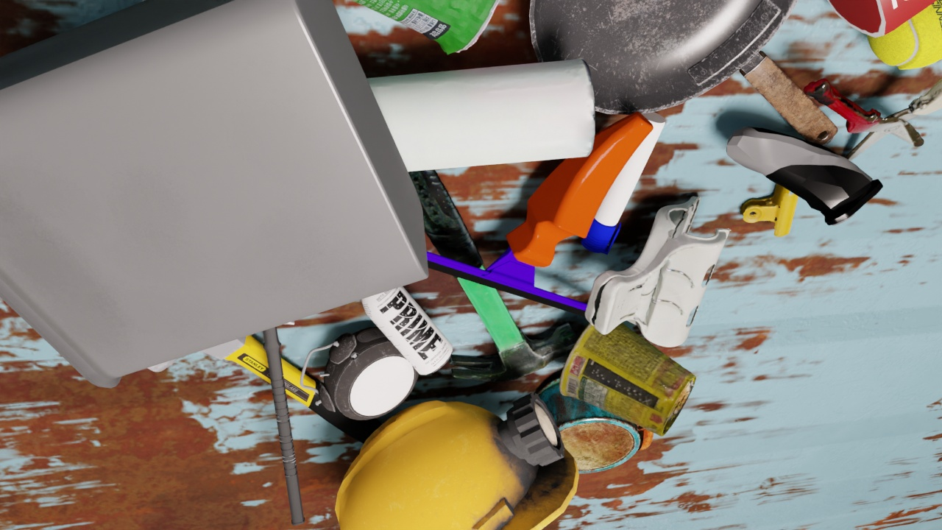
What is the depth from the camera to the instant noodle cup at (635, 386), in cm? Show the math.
Edge pixels: (572, 349), (688, 397)
Real size across the line of sight ≈ 12.5 cm
Size in the image = sqrt((688 - 572)^2 + (397 - 349)^2) = 126 px
Focal length ≈ 680 px
Depth = focal length * real size / size in the image = 680 * 12.5 / 126 = 67.5 cm
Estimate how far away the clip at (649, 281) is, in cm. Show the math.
Edge pixels: (697, 196), (641, 334)
Real size across the line of sight ≈ 13.4 cm
Size in the image = sqrt((697 - 641)^2 + (334 - 196)^2) = 149 px
Depth = focal length * real size / size in the image = 680 * 13.4 / 149 = 61.2 cm
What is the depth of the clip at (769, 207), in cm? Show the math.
Edge pixels: (740, 206), (790, 229)
Real size across the line of sight ≈ 5.2 cm
Size in the image = sqrt((790 - 740)^2 + (229 - 206)^2) = 55 px
Depth = focal length * real size / size in the image = 680 * 5.2 / 55 = 64.3 cm
